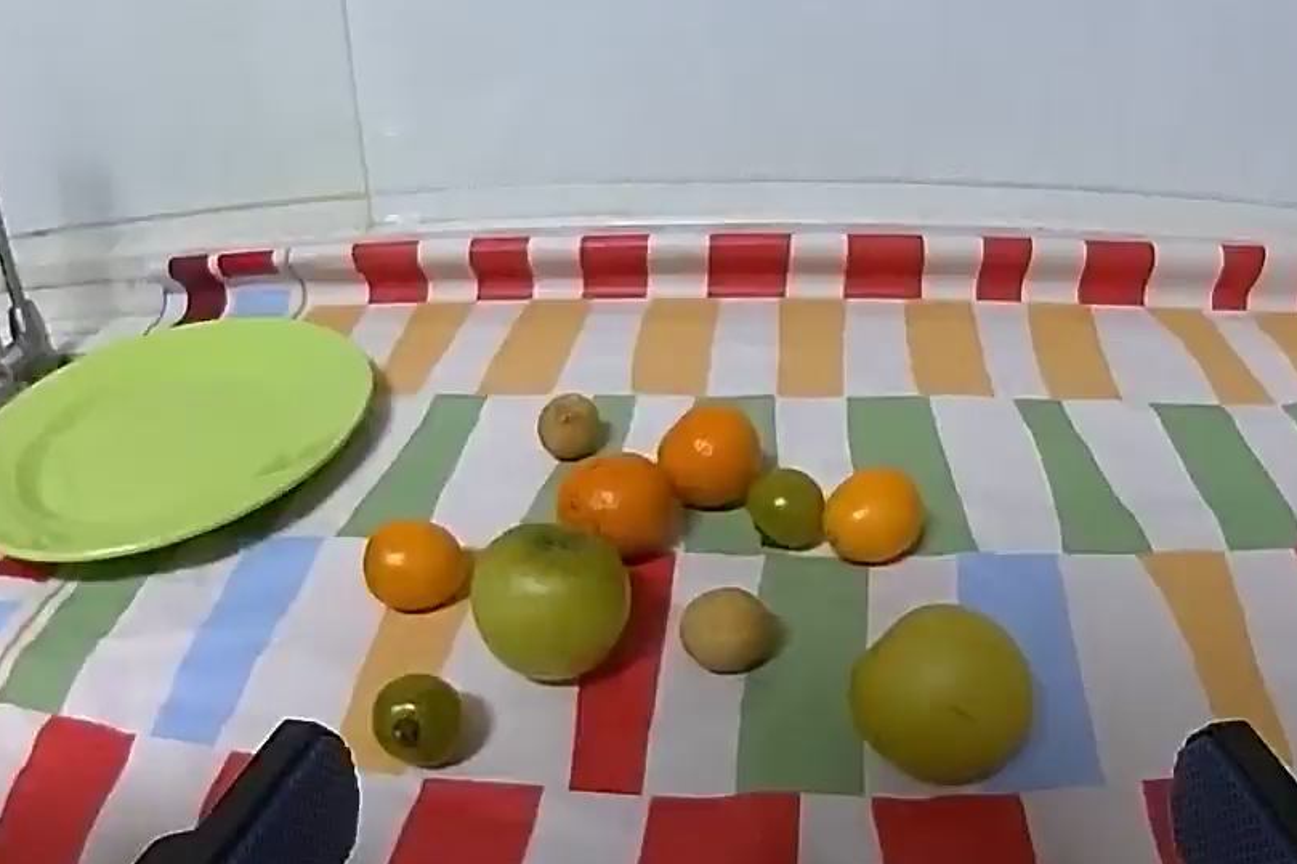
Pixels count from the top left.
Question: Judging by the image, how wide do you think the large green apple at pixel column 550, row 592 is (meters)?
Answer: 0.049 meters

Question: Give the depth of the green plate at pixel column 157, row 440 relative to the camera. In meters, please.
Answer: 0.414 meters

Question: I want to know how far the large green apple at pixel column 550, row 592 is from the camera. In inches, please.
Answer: 11.1 inches

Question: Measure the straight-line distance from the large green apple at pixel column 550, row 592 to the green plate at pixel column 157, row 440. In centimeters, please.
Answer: 26.9 centimeters

